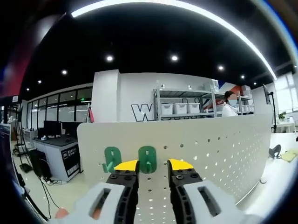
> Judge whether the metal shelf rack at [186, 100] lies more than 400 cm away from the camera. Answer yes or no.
no
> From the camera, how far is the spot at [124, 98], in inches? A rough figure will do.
101
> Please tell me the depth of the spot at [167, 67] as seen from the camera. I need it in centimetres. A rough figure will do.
274
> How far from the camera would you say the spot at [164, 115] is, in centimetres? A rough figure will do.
206
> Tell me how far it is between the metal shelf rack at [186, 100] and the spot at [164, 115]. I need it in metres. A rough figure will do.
1.11
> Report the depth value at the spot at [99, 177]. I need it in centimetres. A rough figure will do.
12
